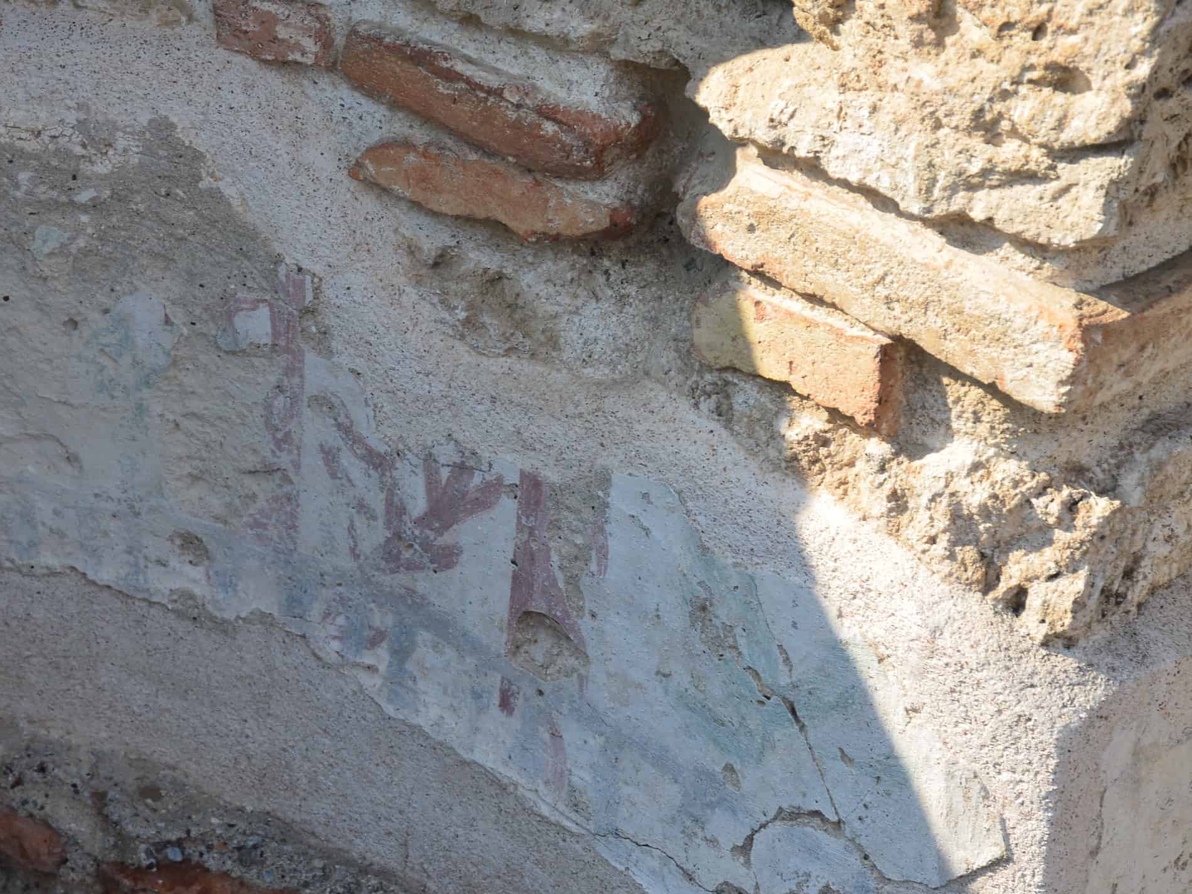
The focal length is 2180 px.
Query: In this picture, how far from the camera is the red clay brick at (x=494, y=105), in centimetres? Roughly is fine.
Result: approximately 177 cm
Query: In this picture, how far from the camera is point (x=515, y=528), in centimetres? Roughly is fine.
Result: approximately 189 cm
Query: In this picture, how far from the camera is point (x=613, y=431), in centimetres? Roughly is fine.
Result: approximately 181 cm
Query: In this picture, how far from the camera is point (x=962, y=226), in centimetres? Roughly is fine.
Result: approximately 158 cm
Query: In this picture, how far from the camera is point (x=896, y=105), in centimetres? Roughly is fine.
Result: approximately 157 cm
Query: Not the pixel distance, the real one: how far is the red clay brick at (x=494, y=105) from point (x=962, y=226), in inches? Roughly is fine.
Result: approximately 16 in
